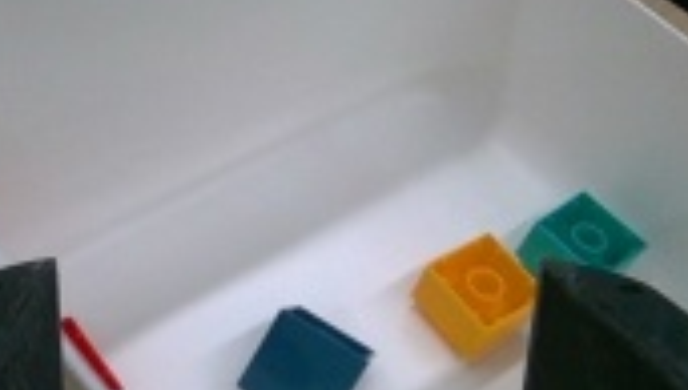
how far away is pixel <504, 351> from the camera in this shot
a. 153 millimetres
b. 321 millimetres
b
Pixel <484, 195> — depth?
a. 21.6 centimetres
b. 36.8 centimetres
b
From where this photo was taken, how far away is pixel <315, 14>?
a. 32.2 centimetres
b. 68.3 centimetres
a
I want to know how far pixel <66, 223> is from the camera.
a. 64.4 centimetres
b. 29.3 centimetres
b
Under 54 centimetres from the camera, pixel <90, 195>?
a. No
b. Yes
b
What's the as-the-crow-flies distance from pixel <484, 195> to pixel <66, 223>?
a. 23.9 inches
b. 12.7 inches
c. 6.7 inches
c
